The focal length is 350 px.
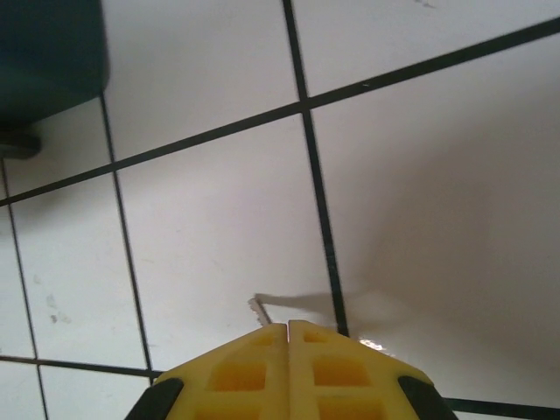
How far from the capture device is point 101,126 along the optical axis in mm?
165

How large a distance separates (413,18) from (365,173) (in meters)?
0.05

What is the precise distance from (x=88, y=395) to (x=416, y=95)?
0.22 meters

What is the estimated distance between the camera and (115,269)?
0.556 ft

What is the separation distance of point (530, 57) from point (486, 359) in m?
0.08

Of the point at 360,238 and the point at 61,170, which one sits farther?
the point at 61,170

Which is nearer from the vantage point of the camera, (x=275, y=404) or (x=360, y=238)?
(x=275, y=404)

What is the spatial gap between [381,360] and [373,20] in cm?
9.6

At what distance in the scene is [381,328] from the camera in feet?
0.37

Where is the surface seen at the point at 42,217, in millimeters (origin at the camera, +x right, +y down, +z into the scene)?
(-135, 2, 195)

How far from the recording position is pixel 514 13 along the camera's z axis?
8.9 cm

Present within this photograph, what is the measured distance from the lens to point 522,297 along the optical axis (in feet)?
0.31

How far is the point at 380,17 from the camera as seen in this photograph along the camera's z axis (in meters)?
0.10

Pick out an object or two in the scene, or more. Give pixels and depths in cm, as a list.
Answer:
- key [260, 307]: 13.2 cm

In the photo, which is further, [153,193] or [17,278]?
[17,278]

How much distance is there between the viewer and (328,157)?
0.12 metres

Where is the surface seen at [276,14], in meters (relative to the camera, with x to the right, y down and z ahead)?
(-0.001, -0.069, 0.119)

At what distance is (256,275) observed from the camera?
13.2 centimetres
